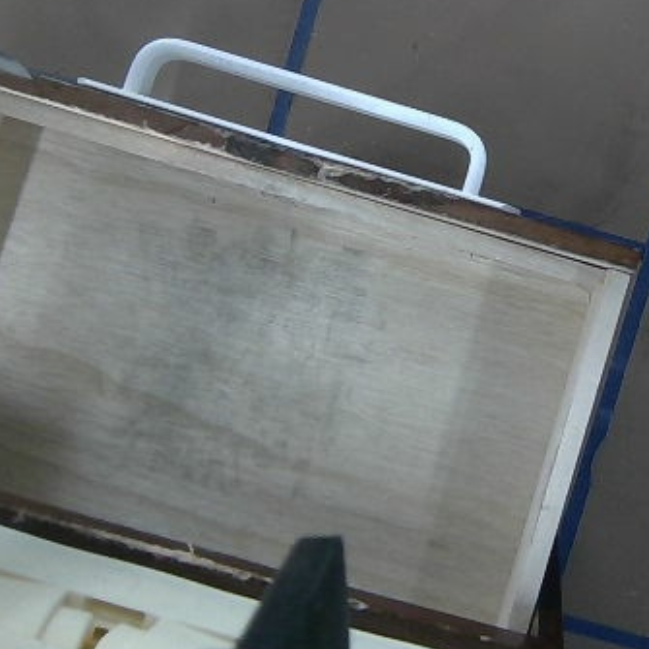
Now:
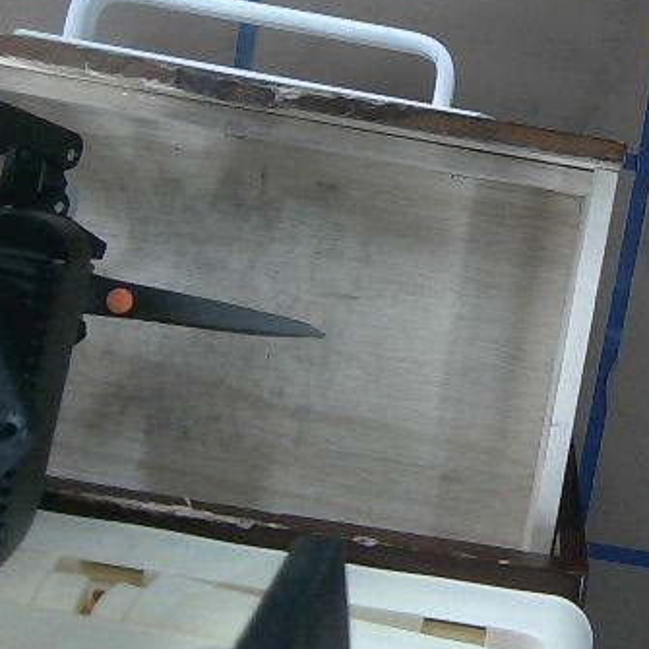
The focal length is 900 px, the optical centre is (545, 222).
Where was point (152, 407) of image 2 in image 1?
[159, 445]
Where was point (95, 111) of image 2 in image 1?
[143, 159]
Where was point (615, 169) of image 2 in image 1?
[628, 272]
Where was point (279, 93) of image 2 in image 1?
[323, 169]
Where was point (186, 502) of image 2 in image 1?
[189, 548]
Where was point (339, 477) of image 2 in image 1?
[331, 532]
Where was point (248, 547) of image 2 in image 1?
[246, 598]
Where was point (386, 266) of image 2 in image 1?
[399, 333]
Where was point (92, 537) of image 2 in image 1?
[97, 574]
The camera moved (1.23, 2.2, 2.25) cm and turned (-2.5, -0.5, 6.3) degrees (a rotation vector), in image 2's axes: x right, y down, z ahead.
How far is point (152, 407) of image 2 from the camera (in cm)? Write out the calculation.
Match in image 1: (159, 445)
Lens distortion: small
With the camera's turn undone = (159, 445) rotated by (2.5, 0.5, -6.3) degrees = (197, 443)
Disparity in x = 197 - 152 = 45 px
Pixels from centre = 197 - 545 = -348 px
Depth = (focal length · move right - pixels from centre · move ahead) / disparity = (900 · 1.23 - (-348) · 2.25) / 45 = (1107 - (-783)) / 45 = 1890 / 45 = 42.0 cm
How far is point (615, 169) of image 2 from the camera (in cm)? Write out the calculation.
Match in image 1: (628, 272)
Lens distortion: small
With the camera's turn undone = (628, 272) rotated by (2.5, 0.5, -6.3) degrees = (639, 223)
Disparity in y = 223 - 169 = 54 px
Pixels from centre = 223 - 222 = 1 px
Depth = (focal length · move down - pixels from centre · move ahead) / disparity = (900 · 2.2 - 1 · 2.25) / 54 = (1980 - 2.25) / 54 = 1977.75 / 54 = 36.6 cm
